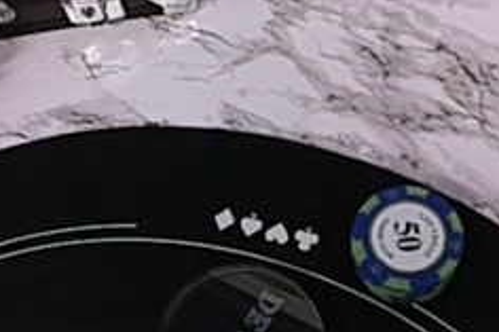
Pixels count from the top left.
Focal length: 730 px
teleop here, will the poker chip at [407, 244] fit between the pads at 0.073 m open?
Yes.
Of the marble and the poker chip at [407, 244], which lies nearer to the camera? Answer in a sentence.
The poker chip is nearer.
